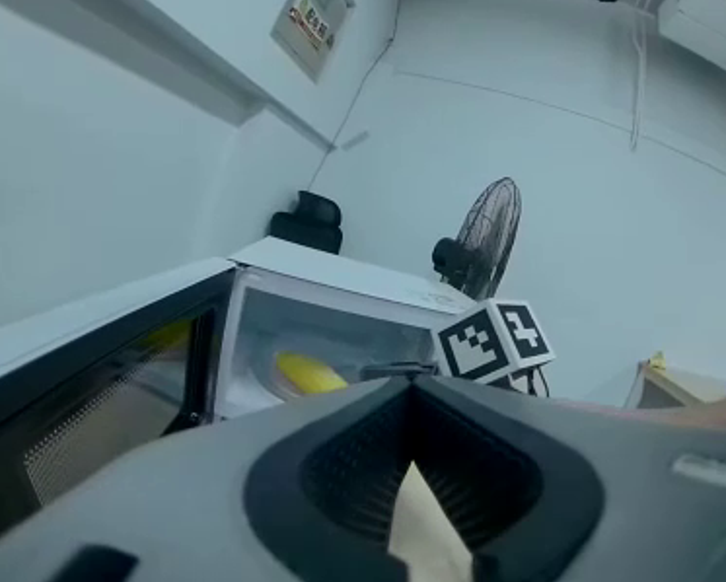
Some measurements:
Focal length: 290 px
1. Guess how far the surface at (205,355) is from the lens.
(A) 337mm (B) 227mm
A
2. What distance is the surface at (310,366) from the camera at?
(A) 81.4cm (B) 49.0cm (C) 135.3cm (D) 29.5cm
B
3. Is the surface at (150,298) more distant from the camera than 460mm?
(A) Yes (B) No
B
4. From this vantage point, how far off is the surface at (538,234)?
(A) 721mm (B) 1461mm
B
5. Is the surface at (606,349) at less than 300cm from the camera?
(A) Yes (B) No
A
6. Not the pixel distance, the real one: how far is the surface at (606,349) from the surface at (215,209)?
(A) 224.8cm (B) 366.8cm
A
